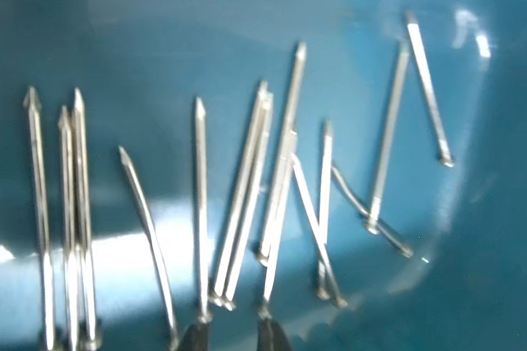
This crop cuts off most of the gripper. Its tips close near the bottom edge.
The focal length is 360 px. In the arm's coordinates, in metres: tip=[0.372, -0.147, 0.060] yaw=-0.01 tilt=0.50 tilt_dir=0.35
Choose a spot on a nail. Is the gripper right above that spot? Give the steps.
Nail: pixel (411, 18)
Going straight down, the gripper lands at: (190, 273)
Gap right in the picture: about 0.087 m
Gap up in the picture: about 0.078 m
Picture right, in the arm's axes = (cos(yaw), sin(yaw)) = (cos(-0.01), sin(-0.01)) = (1.000, -0.010)
Picture up, in the arm's axes = (-sin(yaw), cos(yaw)) = (0.010, 1.000)
Move = gap right * picture right + gap up * picture up = 0.087 * (1.000, -0.010) + 0.078 * (0.010, 1.000) = (0.088, 0.077) m
New position = tip + move = (0.372, -0.147) + (0.088, 0.077) = (0.460, -0.070) m
Distance to move = sqrt(0.088^2 + 0.077^2) = 0.117 m
Lined up (within 0.02 m)? 0.117 >= 0.02, so no
